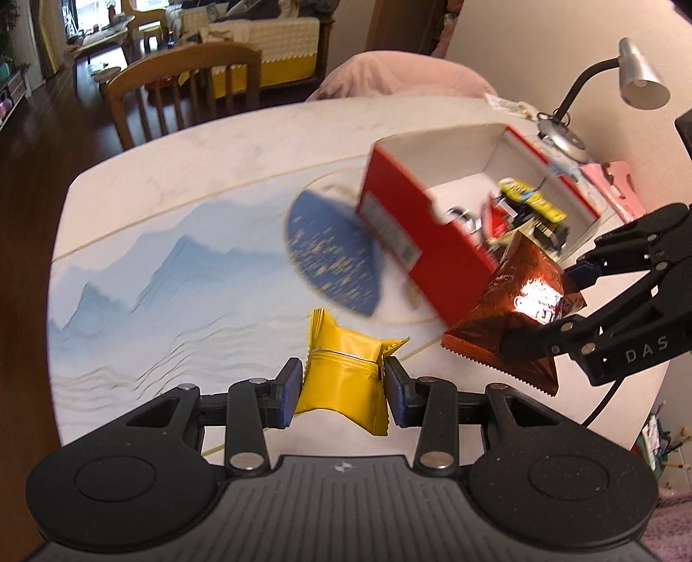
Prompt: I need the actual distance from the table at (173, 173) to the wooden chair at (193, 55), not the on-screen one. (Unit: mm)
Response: 545mm

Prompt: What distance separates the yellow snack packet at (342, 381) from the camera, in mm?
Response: 141mm

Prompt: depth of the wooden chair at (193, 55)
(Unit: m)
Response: 0.637m

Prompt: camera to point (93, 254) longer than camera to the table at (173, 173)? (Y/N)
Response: N

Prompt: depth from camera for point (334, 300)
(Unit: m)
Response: 0.338m

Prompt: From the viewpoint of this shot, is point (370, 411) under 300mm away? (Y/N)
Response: Y

